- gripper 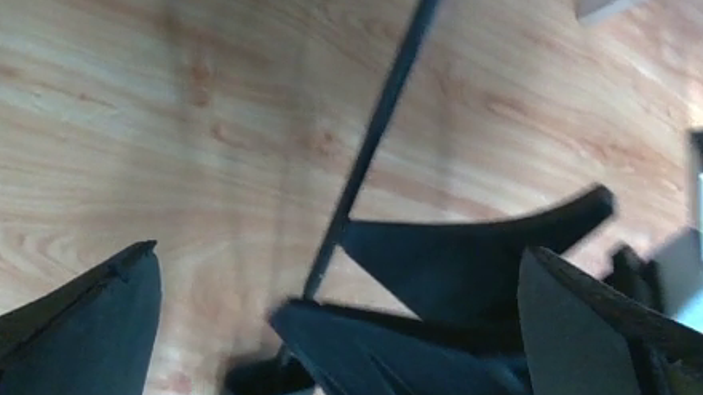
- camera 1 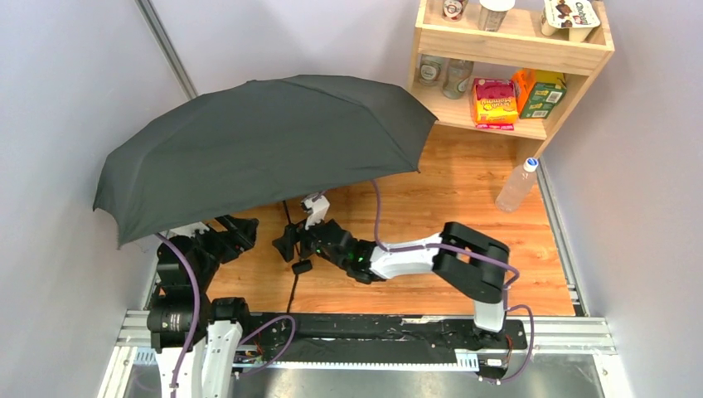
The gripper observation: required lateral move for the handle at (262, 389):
left
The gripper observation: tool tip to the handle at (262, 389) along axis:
2.4 in
